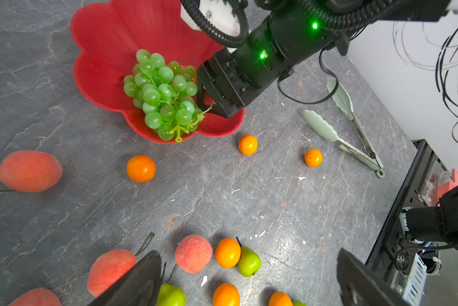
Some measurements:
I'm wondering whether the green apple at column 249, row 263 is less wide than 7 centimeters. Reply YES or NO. YES
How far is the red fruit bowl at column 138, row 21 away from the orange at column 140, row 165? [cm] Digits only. 22.2
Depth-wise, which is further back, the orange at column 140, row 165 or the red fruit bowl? red fruit bowl
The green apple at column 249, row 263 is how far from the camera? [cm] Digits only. 24.4
